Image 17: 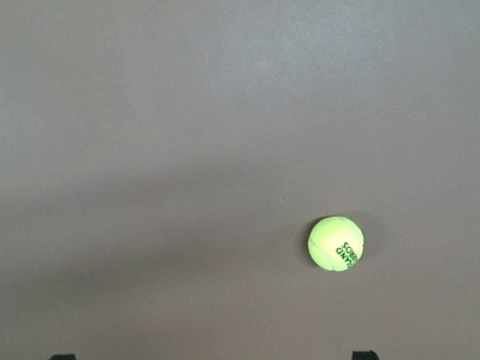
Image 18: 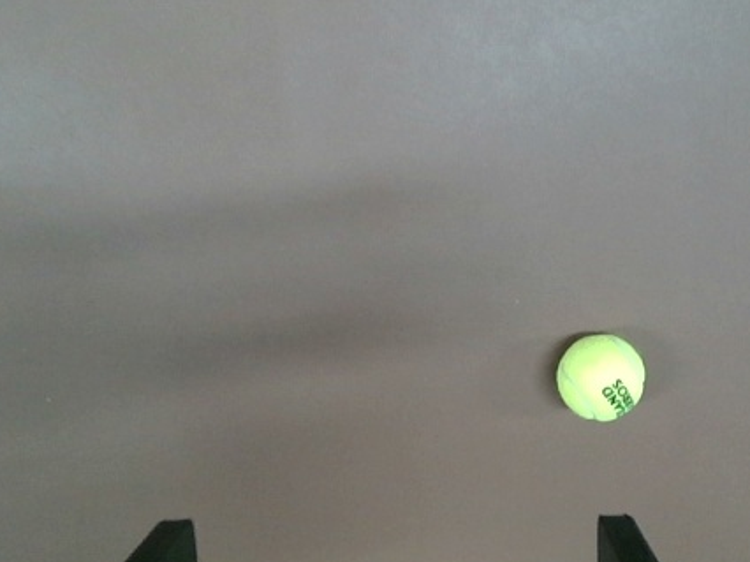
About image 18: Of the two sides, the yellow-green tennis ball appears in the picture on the right.
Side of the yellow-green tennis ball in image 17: right.
